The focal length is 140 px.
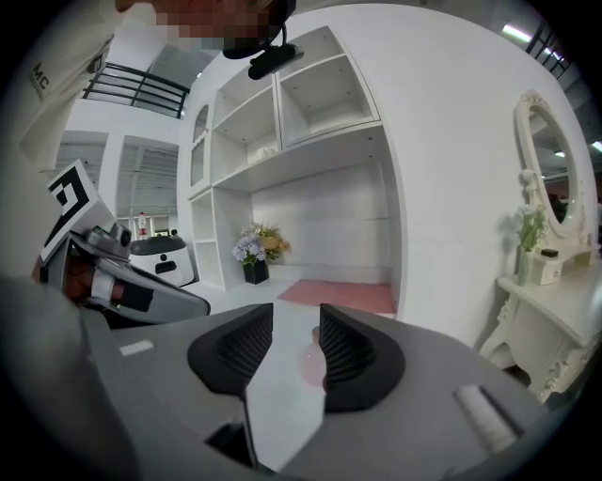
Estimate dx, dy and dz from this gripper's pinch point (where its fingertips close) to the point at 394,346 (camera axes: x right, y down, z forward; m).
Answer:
(0.046, -0.008, -0.062)

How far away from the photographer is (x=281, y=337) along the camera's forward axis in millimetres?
310

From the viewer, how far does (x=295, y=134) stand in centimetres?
44.2

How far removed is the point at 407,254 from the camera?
0.277 metres

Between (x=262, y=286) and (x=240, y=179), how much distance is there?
49.6 cm

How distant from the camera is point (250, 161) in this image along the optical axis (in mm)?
746

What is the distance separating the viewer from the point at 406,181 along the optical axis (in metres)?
0.437

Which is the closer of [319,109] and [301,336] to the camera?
[301,336]

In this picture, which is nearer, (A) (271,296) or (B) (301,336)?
(B) (301,336)

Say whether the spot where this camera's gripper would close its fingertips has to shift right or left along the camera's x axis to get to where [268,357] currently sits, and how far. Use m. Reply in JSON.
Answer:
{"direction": "left", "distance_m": 0.060}

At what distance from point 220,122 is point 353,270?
91.2 centimetres

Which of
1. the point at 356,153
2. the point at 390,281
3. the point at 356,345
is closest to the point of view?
the point at 356,345

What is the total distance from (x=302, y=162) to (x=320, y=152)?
0.275ft

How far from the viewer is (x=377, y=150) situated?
39.0cm

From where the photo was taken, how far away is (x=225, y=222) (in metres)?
0.636

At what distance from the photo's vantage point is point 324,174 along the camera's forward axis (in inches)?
22.77

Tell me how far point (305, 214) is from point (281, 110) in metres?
0.423

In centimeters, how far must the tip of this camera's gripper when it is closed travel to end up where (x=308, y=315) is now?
34.0

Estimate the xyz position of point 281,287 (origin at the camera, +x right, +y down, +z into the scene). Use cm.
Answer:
(-8.3, 22.6, 62.4)

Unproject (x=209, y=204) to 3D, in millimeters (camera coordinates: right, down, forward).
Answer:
(-547, -200, 764)

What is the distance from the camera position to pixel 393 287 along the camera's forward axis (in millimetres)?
392

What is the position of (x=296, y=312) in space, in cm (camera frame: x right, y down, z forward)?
(-1.0, 23.5, 41.4)

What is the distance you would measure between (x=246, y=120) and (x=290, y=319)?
2.788ft

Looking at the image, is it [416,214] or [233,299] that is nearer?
[416,214]

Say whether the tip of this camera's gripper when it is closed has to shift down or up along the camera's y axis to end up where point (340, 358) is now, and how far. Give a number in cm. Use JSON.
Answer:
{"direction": "down", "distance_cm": 2.0}

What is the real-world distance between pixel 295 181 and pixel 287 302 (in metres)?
0.521

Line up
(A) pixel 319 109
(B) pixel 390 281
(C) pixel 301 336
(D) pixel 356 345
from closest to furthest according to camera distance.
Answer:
(D) pixel 356 345 < (C) pixel 301 336 < (B) pixel 390 281 < (A) pixel 319 109
